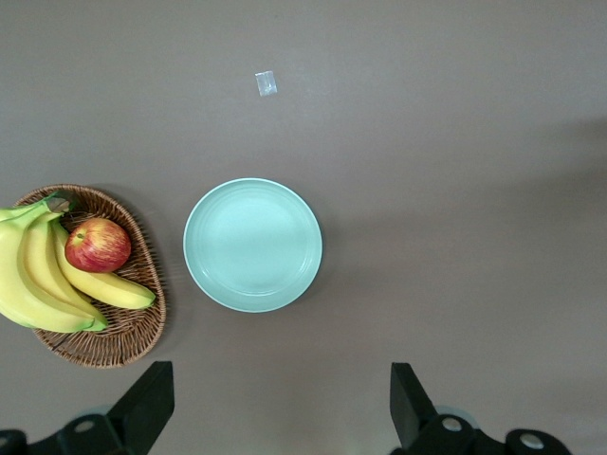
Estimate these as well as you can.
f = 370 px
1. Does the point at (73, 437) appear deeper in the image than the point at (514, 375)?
No.
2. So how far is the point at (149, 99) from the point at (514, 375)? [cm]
70.4 cm.
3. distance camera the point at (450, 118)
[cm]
51.2 cm.
